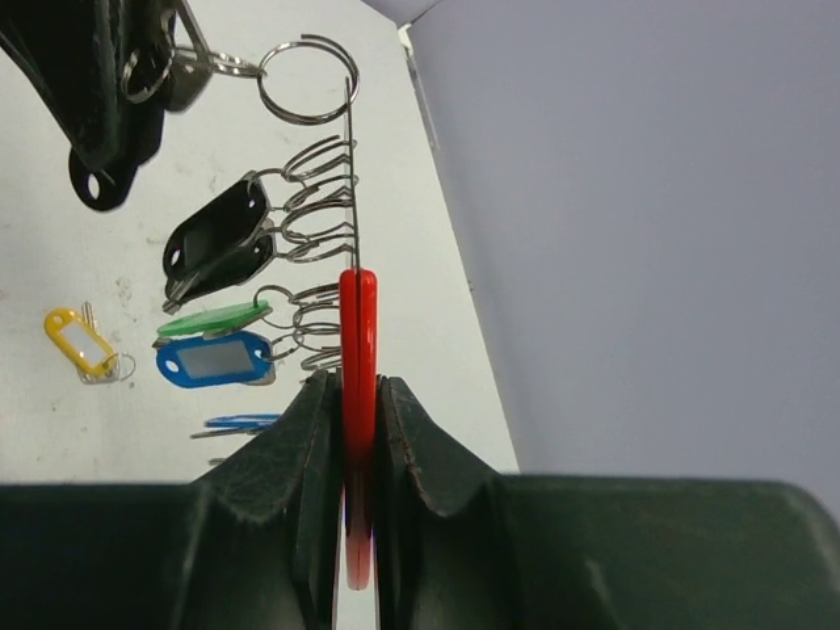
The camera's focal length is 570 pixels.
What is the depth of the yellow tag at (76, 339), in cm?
33.9
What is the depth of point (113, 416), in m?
0.354
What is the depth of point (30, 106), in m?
0.380
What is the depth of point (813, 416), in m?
0.543
